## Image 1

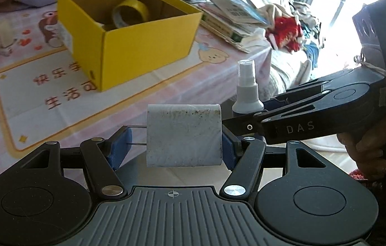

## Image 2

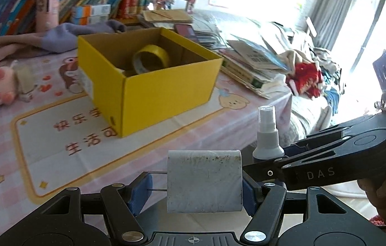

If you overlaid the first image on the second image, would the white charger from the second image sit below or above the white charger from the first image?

below

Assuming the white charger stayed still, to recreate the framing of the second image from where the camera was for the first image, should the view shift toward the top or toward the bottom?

toward the top

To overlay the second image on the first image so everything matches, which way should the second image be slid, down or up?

up

